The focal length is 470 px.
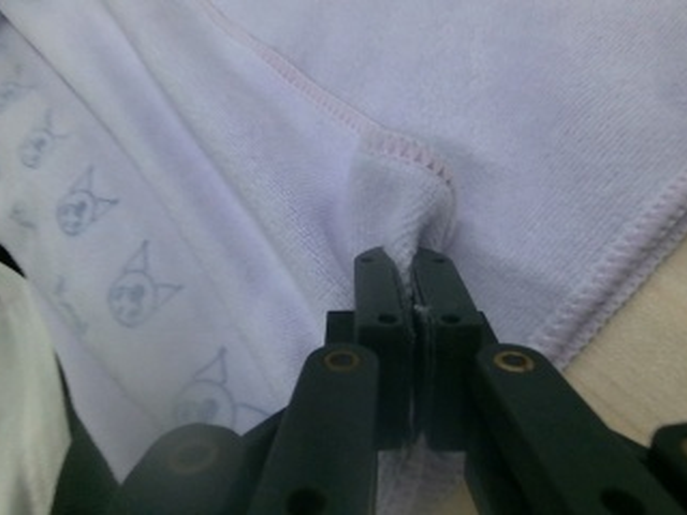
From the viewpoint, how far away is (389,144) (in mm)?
119

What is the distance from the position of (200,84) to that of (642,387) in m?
0.170

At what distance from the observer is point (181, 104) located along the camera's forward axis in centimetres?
17.2

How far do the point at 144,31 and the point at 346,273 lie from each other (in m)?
0.147

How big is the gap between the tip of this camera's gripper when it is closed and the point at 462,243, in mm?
22

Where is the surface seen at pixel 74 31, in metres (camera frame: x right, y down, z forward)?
(-0.120, -0.101, 0.211)

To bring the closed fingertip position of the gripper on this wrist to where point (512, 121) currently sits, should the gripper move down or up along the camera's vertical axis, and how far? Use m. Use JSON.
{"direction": "up", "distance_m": 0.043}

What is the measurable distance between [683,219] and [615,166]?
1.8cm

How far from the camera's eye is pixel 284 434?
5.5 centimetres

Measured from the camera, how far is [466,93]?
13.4 centimetres

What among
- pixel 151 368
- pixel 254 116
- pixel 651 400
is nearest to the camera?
pixel 651 400

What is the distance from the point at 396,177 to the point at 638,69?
0.062 m

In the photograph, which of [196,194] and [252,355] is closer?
[252,355]

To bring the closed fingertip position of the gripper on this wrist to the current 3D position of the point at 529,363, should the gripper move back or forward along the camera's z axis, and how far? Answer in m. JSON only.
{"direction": "back", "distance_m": 0.045}

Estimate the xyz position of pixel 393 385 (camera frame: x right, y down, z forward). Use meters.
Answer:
(0.008, 0.021, 0.078)

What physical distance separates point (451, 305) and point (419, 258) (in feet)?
0.069

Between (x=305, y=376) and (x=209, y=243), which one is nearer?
(x=305, y=376)

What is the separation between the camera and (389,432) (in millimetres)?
80

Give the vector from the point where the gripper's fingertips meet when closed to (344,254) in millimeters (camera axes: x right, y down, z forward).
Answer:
(-12, -7, 14)

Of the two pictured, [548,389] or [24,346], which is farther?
[24,346]

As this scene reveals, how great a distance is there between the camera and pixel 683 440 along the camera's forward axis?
0.054m

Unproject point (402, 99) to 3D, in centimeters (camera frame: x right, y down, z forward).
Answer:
(1.9, -5.0, 14.6)

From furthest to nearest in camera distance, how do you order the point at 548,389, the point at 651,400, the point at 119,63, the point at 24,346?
the point at 24,346, the point at 119,63, the point at 651,400, the point at 548,389

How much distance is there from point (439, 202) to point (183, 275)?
8.7 centimetres

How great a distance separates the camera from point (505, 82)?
0.128 meters

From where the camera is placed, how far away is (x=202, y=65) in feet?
0.588

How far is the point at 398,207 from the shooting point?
0.111 m
